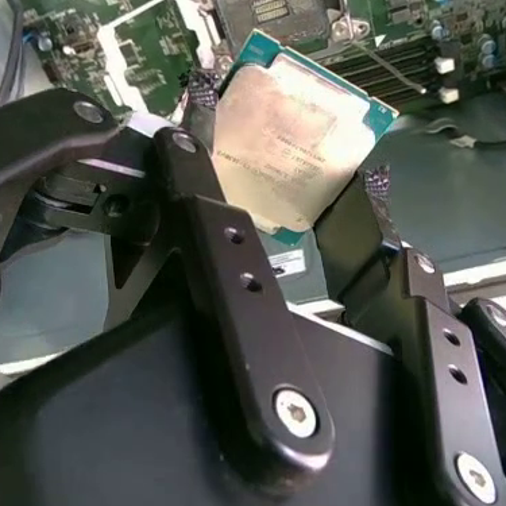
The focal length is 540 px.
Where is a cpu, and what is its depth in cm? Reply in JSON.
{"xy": [296, 145], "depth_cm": 14.0}
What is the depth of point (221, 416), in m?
0.063
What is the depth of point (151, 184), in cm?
11.1
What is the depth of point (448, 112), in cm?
32.8
